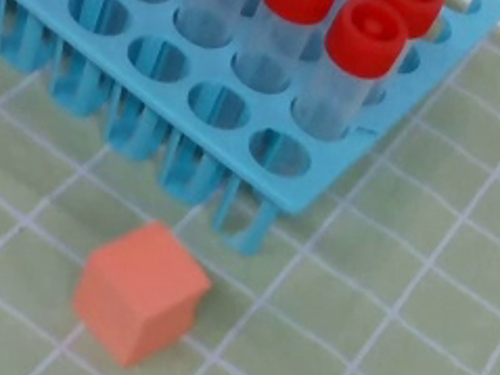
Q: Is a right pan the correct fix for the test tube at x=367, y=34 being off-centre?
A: yes
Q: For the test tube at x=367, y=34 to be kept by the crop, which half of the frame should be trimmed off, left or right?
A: left
